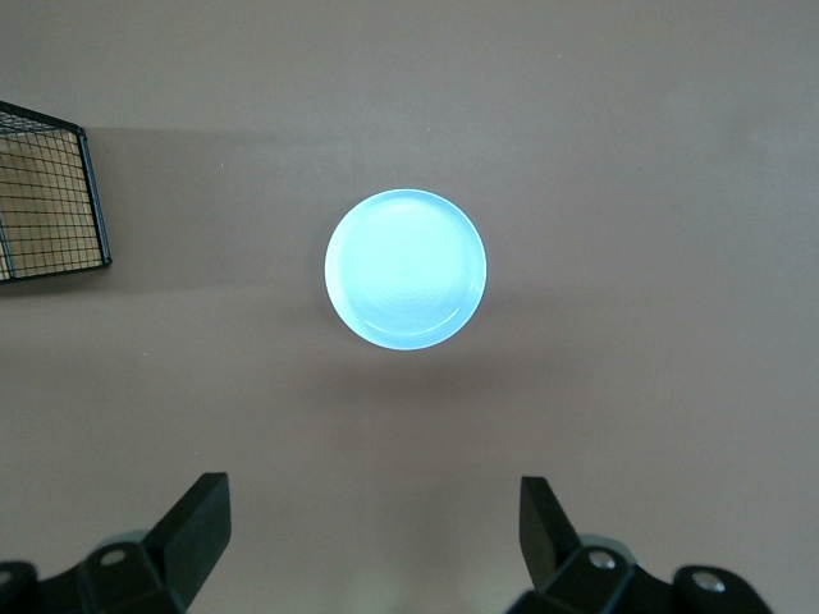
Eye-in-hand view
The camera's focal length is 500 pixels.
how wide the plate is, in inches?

7.3

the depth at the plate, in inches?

22.9

